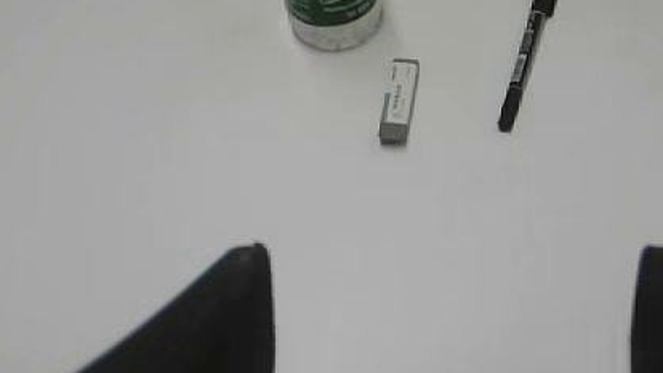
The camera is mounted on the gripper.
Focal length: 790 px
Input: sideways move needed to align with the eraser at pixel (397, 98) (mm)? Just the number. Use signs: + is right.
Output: -25
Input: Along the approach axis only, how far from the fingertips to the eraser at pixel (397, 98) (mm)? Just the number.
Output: 321
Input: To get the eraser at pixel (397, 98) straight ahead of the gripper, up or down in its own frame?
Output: down
